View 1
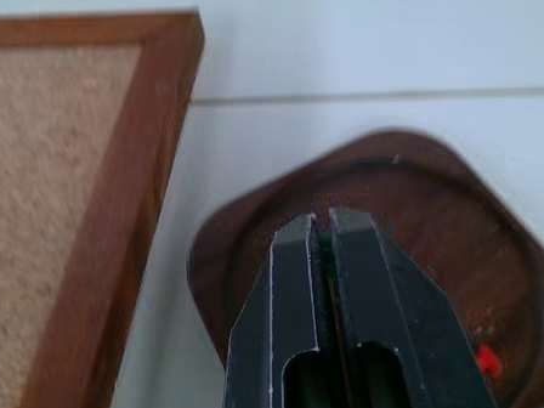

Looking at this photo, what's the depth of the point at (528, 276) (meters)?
0.13 m
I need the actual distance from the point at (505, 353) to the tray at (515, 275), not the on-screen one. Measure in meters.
0.02 m
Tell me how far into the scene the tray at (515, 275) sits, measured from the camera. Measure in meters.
0.13 m
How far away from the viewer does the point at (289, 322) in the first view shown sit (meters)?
0.07 m
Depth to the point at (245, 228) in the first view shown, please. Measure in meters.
0.14 m
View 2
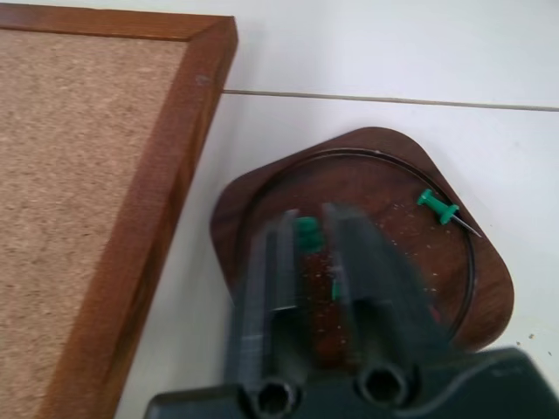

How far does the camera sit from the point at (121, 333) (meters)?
0.11 m
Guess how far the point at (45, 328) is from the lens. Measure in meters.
0.11 m
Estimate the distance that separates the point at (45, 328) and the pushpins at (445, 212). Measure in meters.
0.15 m
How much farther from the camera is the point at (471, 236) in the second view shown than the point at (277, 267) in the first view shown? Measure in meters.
0.05 m
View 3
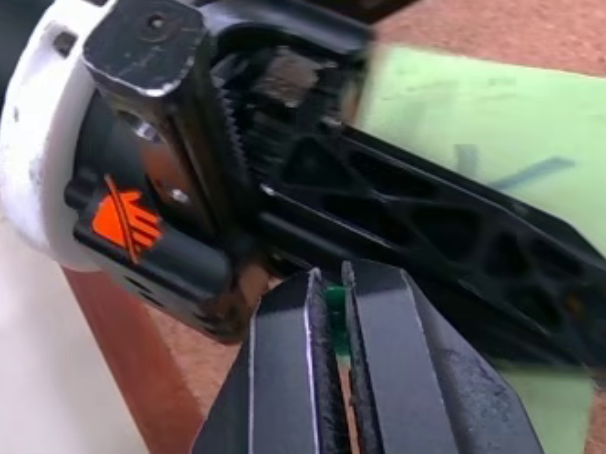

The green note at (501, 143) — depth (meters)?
0.16 m
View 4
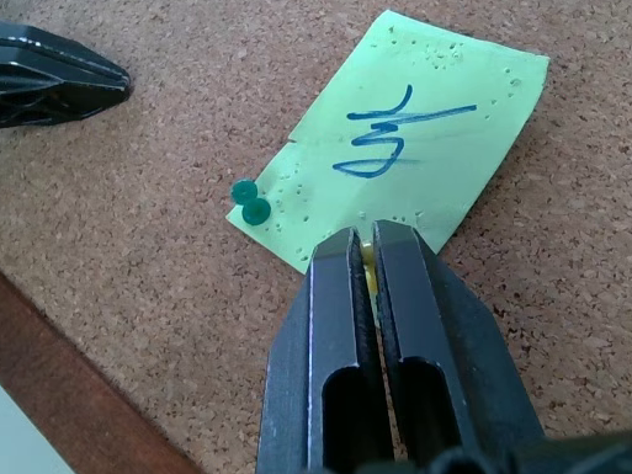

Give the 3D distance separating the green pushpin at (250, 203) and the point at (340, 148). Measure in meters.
0.03 m
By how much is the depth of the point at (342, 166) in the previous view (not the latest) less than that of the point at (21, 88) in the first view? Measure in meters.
0.05 m
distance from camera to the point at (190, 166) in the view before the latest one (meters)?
0.10 m
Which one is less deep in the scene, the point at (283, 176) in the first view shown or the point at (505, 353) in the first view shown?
the point at (505, 353) in the first view shown
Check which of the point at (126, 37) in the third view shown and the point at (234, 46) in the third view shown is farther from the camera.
the point at (234, 46) in the third view shown
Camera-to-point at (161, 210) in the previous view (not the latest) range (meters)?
0.11 m
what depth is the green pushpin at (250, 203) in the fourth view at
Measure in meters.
0.13 m
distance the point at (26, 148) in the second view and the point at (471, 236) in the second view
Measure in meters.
0.18 m
